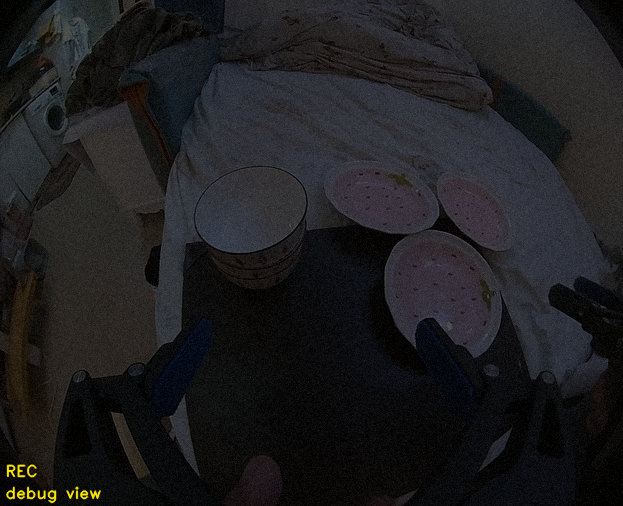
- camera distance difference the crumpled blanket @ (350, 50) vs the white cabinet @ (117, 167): 14.1 centimeters.
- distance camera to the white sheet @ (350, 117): 54.4 centimeters.
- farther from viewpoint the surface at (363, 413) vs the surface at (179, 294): The surface at (179, 294).
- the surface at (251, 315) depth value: 27.6 centimeters.
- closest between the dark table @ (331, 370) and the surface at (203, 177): The dark table @ (331, 370).
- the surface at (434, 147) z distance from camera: 49.6 centimeters.
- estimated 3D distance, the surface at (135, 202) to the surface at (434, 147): 103.1 centimeters.
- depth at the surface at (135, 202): 74.8 centimeters.
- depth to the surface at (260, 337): 26.2 centimeters.
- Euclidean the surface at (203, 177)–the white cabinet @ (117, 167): 54.0 centimeters.
